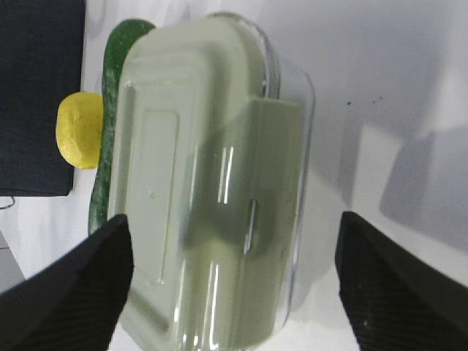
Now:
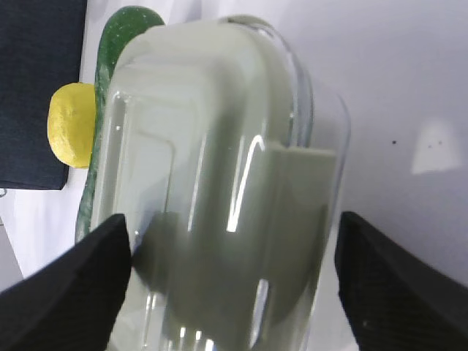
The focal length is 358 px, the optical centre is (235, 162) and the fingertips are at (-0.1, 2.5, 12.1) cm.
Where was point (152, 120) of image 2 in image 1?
[158, 98]
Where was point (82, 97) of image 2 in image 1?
[87, 103]
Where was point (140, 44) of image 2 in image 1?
[144, 42]
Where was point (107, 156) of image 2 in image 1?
[121, 137]
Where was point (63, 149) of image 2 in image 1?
[71, 151]
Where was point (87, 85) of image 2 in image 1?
[90, 93]
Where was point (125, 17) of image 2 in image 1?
[126, 27]
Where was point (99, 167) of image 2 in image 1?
[113, 151]
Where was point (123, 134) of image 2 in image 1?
[134, 116]
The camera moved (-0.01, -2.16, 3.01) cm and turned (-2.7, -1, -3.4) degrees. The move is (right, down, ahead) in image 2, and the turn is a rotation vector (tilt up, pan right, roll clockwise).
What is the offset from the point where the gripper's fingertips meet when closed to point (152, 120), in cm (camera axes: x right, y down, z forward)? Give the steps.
In image 1: (158, 98)
Lens distortion: small
With the camera's turn undone = (158, 98) rotated by (2.7, 1, 3.4) degrees = (168, 76)
Parallax in y = 76 − 120 = -44 px
Pixels from centre = 76 − 162 = -86 px
Depth = (focal length × move down − pixels from centre × move ahead) ÷ parallax = (358 × (-2.16) − (-86) × 3.01) ÷ (-44) = (-773.28 − (-258.86)) ÷ (-44) = -514.42 ÷ (-44) = 11.7 cm
Right of the camera = (x − centre x) × depth ÷ focal length = (152 − 235) × 11.7 ÷ 358 = -2.7 cm
Down from the camera = (y − centre y) × depth ÷ focal length = (120 − 162) × 11.7 ÷ 358 = -1.4 cm
Offset = (right, down, depth) − fingertips = (-2.7, -1.4, 11.7) − (-0.1, 2.5, 12.1) = (-2.6, -3.9, -0.4) cm
If I closed now, would that point be between the fingertips? no
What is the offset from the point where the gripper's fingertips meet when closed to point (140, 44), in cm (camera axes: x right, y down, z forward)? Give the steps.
In image 1: (144, 42)
Lens distortion: small
With the camera's turn undone = (144, 42) rotated by (2.7, 1, 3.4) degrees = (157, 18)
Parallax in y = 18 − 44 = -26 px
Pixels from centre = 18 − 162 = -144 px
Depth = (focal length × move down − pixels from centre × move ahead) ÷ parallax = (358 × (-2.16) − (-144) × 3.01) ÷ (-26) = (-773.28 − (-433.44)) ÷ (-26) = -339.84 ÷ (-26) = 13.1 cm
Right of the camera = (x − centre x) × depth ÷ focal length = (140 − 235) × 13.1 ÷ 358 = -3.5 cm
Down from the camera = (y − centre y) × depth ÷ focal length = (44 − 162) × 13.1 ÷ 358 = -4.3 cm
Offset = (right, down, depth) − fingertips = (-3.5, -4.3, 13.1) − (-0.1, 2.5, 12.1) = (-3.4, -6.8, 1.0) cm
If I closed now, would that point be between the fingertips? no
